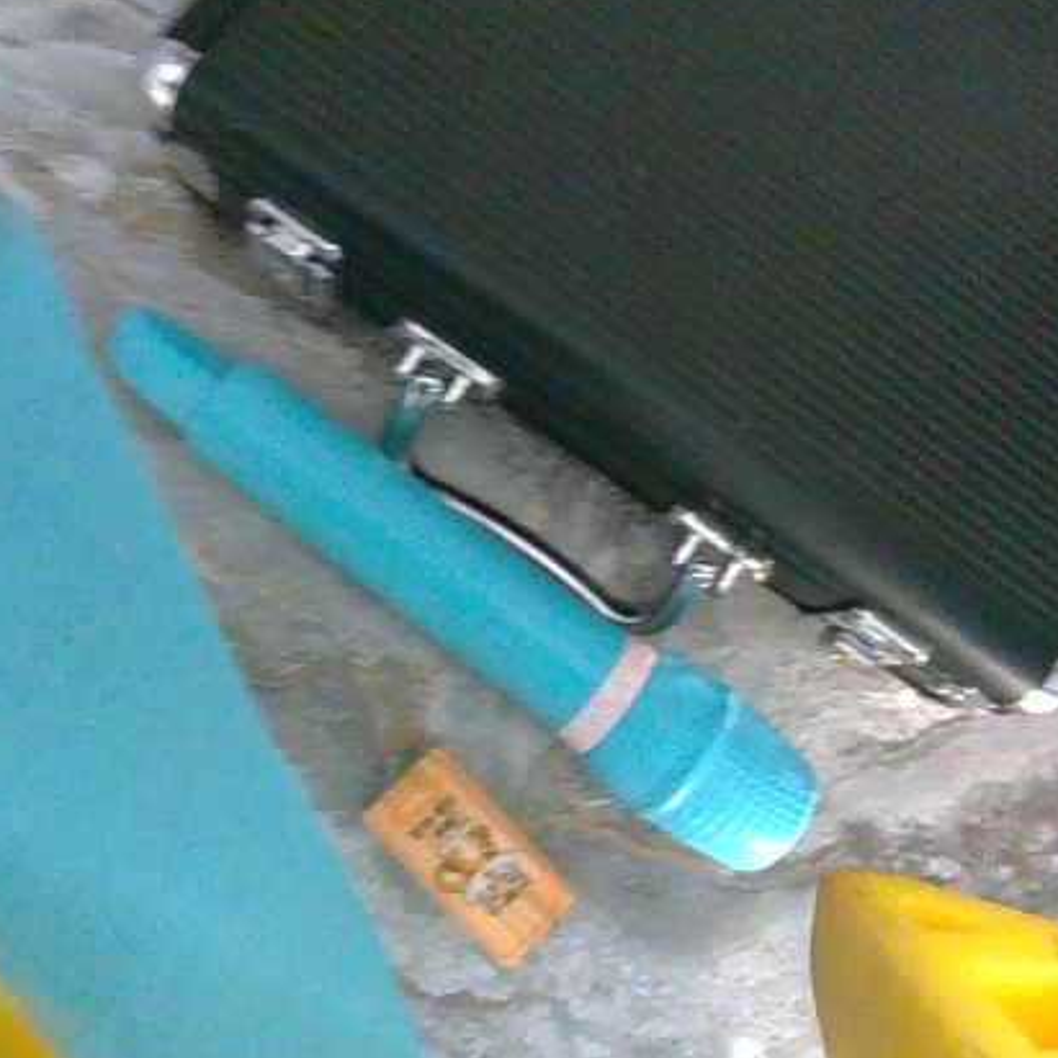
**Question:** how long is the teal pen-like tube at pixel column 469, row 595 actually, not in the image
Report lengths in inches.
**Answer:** 9.2 inches.

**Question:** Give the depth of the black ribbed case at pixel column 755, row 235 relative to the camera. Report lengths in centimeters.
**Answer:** 27.0 centimeters.

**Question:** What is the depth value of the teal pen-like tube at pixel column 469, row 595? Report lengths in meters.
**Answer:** 0.273 meters.

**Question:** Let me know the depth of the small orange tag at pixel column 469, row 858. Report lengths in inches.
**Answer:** 11.2 inches.

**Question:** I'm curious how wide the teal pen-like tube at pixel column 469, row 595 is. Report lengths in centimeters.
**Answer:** 3.4 centimeters.

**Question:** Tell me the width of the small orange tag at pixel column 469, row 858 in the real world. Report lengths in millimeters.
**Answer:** 29 millimeters.

